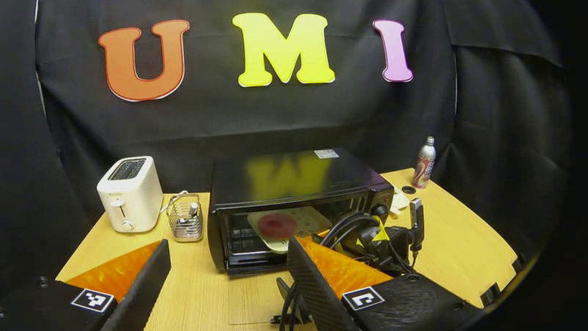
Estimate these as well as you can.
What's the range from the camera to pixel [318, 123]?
78 centimeters
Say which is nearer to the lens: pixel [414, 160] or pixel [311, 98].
Pixel [311, 98]
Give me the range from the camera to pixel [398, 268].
25 centimeters
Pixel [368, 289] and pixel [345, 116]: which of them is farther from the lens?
Pixel [345, 116]
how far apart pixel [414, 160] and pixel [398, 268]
86 centimeters
